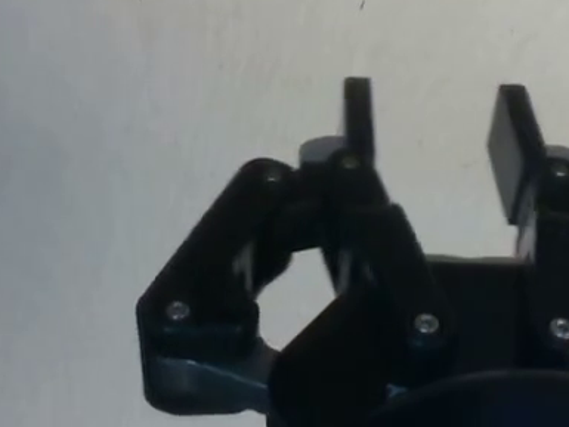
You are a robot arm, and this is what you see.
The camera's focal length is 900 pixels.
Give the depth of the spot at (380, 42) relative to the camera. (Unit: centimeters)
49.7
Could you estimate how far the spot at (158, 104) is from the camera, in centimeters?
50.6
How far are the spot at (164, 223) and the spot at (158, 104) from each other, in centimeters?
7.9
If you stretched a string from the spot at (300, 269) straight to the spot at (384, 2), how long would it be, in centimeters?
17.8
